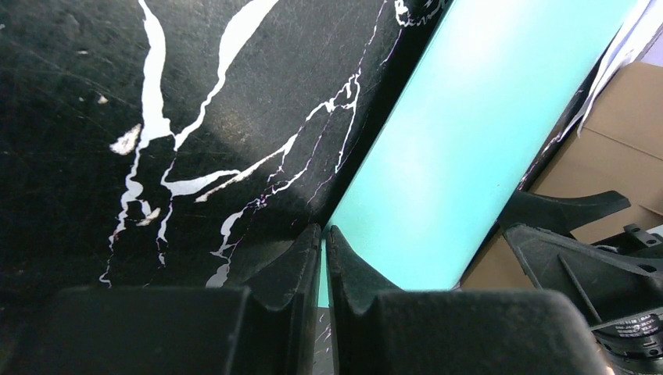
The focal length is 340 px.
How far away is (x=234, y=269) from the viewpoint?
127mm

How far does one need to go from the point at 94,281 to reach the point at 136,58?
0.06m

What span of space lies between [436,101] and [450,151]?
0.03 metres

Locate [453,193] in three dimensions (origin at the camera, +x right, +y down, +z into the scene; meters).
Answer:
(0.063, 0.001, 0.167)

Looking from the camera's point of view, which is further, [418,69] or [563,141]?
[563,141]

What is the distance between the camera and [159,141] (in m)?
0.08

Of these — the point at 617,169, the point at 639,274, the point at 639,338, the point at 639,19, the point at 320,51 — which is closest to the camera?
the point at 320,51

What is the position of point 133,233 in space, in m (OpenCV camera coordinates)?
(-0.050, 0.011, 0.088)

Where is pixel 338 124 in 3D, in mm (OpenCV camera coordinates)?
(4, -23, 119)

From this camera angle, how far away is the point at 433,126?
14.3 cm

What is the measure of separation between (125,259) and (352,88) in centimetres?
8.6

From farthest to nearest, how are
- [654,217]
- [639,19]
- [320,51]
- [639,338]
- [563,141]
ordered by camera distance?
[563,141], [654,217], [639,19], [639,338], [320,51]

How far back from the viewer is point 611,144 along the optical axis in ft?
1.50

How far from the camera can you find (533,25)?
13.7 cm

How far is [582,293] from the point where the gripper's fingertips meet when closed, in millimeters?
195

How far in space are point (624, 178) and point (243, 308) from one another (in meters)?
0.57

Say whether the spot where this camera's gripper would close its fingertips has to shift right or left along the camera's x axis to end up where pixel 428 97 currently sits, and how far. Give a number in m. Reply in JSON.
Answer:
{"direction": "right", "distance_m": 0.044}

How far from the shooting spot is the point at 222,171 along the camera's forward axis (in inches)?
3.80

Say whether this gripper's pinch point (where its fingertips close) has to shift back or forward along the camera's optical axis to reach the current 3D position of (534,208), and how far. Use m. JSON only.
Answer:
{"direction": "forward", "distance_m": 0.157}

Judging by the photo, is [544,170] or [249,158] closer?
[249,158]

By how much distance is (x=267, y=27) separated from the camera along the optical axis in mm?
81

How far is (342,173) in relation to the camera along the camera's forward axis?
0.457 feet

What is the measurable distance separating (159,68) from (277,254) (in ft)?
0.29

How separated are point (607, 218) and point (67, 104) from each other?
0.56 metres

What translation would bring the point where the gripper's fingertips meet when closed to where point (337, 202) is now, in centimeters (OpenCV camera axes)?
(0.8, -1.2, 0.1)

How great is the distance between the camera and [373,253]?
0.17 m

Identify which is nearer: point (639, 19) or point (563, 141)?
point (639, 19)
